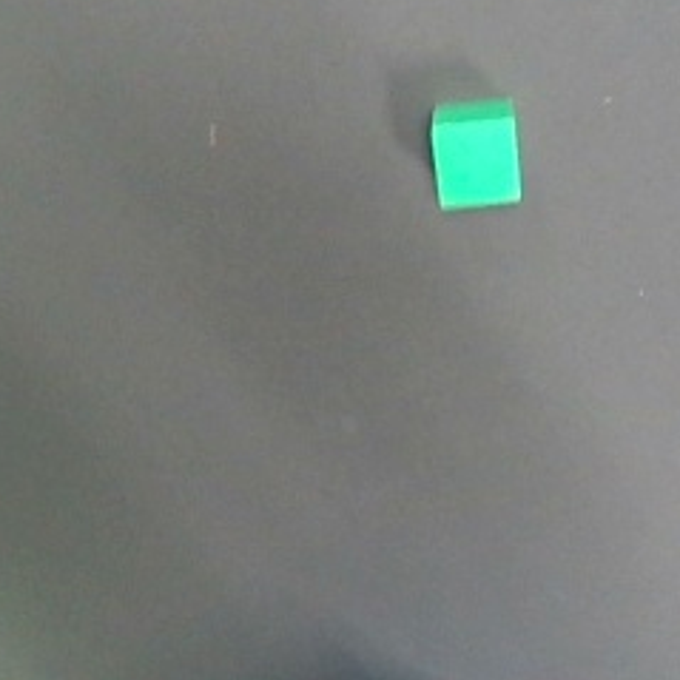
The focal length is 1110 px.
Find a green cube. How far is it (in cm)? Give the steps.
Location: (479, 155)
Edge pixels: (470, 100), (481, 208)
Apparent size = sqrt((481 - 470)**2 + (208 - 100)**2) = 109 px
True size ~ 4.8 cm
Depth = focal length * true size / apparent size = 1110 * 4.8 / 109 = 48.9 cm
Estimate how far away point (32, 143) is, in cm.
50.2
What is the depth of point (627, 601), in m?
0.62
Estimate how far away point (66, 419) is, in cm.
56.9
